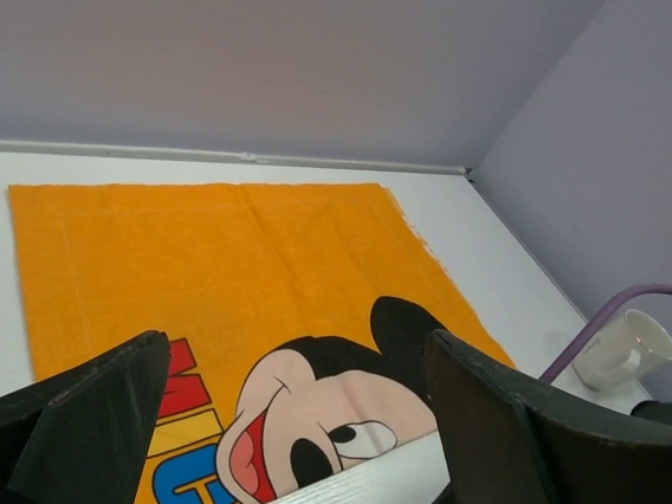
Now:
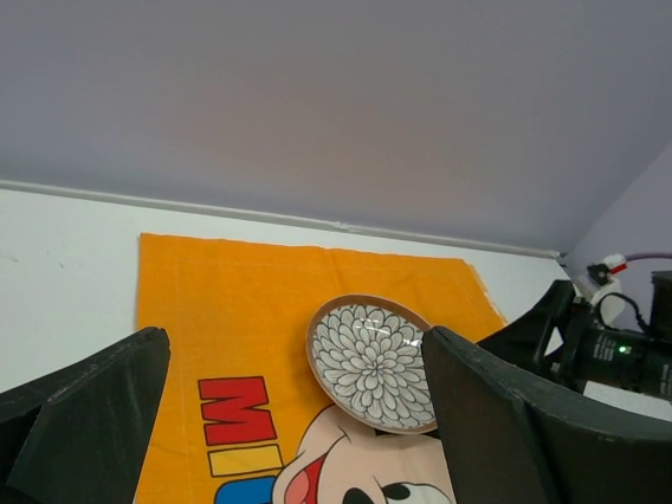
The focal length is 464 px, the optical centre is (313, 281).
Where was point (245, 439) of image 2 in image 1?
[177, 410]
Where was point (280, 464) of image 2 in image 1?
[220, 429]
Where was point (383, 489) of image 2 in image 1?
[330, 434]
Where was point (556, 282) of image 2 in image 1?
moved
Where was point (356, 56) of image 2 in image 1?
out of view
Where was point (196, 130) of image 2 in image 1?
[59, 50]
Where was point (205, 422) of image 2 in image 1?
hidden
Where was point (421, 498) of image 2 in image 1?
[367, 436]
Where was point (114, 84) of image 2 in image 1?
out of view
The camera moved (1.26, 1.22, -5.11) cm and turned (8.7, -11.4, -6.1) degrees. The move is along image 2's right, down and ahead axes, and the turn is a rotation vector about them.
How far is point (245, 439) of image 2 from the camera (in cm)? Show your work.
In image 1: (177, 410)
Lens distortion: small
Without the rotation = (177, 410) rotated by (-8.7, 11.4, 6.1) degrees = (252, 472)
Parallax in y = 472 - 439 = 33 px
Pixels from centre = 472 - 281 = 191 px
Depth = (focal length * move down - pixels from centre * move ahead) / parallax = (464 * 1.22 - 191 * (-5.11)) / 33 = (566.08 - (-976.01)) / 33 = 1542.09 / 33 = 46.7 cm
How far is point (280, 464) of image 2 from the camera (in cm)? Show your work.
In image 1: (220, 429)
Lens distortion: small
Without the rotation = (220, 429) rotated by (-8.7, 11.4, 6.1) degrees = (291, 500)
Parallax in y = 500 - 464 = 36 px
Pixels from centre = 500 - 281 = 219 px
Depth = (focal length * move down - pixels from centre * move ahead) / parallax = (464 * 1.22 - 219 * (-5.11)) / 36 = (566.08 - (-1119.09)) / 36 = 1685.17 / 36 = 46.8 cm
